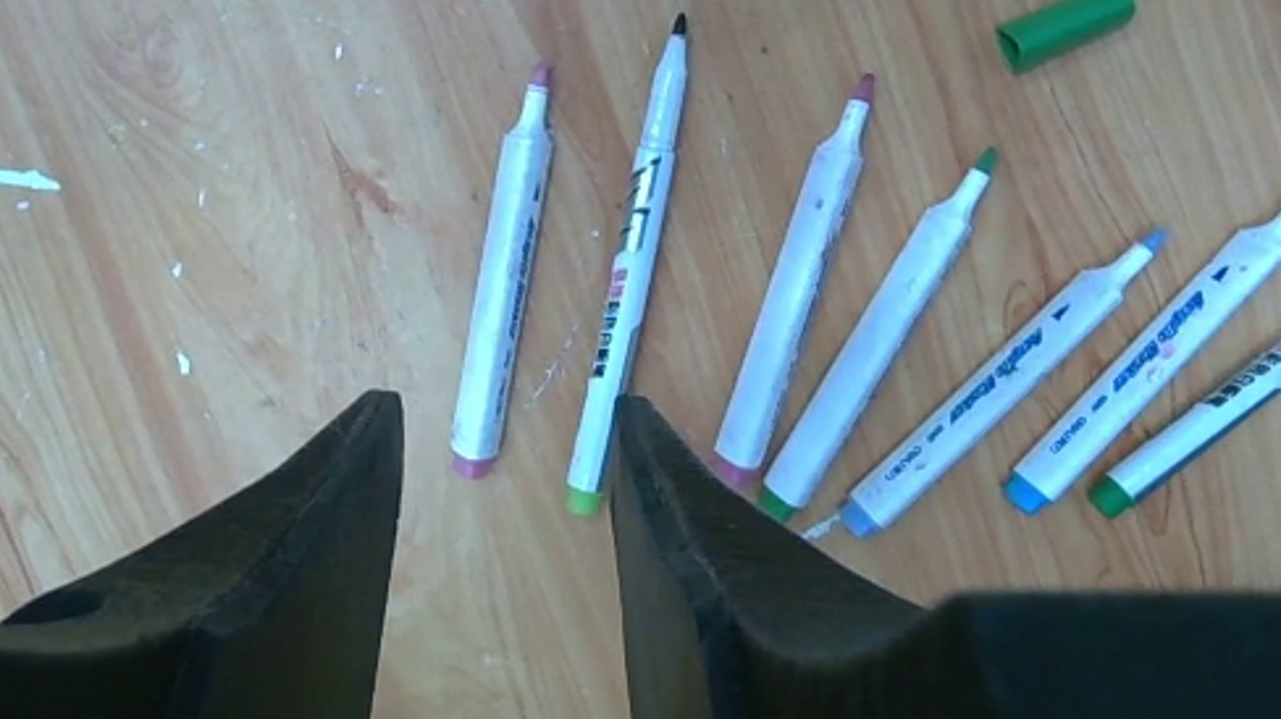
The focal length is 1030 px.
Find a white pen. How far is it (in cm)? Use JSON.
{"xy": [657, 143], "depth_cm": 26.1}
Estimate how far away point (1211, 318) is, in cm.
26.0
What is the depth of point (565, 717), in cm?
29.7
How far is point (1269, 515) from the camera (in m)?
0.279
